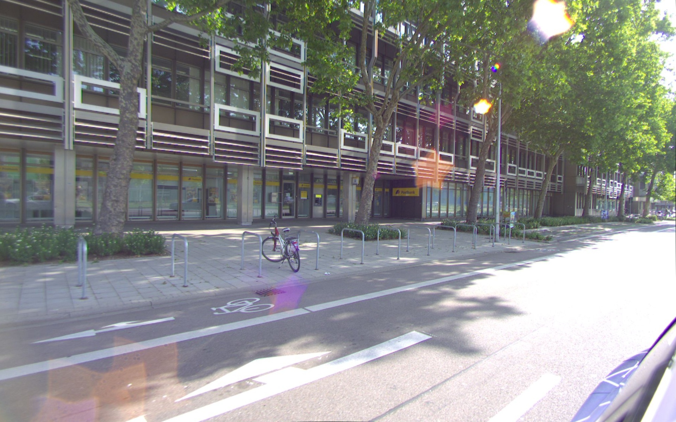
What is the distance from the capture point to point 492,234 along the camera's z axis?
15.6 metres

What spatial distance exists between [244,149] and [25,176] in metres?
8.97

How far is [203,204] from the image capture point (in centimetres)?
1920

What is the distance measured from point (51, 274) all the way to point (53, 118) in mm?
7844

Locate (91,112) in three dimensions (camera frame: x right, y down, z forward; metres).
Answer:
(-9.23, -3.48, 13.34)

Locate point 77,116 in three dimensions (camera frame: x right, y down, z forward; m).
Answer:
(-8.95, -3.04, 12.23)

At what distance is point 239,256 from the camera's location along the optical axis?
9.29 m

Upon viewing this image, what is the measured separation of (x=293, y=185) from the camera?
23.2 m

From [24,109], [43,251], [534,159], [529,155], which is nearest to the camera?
[43,251]

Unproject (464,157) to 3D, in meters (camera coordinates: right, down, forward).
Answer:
(11.79, -4.35, 31.48)

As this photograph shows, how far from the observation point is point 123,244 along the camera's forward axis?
8.79 metres

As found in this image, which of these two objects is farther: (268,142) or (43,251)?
(268,142)

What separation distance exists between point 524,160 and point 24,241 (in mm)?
45558

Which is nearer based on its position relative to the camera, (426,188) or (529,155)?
(426,188)

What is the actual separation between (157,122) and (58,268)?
8.14 metres

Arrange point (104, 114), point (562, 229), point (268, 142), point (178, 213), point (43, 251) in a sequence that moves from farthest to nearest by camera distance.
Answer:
point (562, 229), point (178, 213), point (268, 142), point (104, 114), point (43, 251)

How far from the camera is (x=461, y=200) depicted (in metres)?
33.2

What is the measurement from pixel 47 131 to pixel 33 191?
393cm

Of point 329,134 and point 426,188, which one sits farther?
point 426,188

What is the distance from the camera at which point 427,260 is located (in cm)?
996

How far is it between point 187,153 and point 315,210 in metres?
10.7

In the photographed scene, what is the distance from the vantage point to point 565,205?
45975mm

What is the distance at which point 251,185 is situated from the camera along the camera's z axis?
18.2m
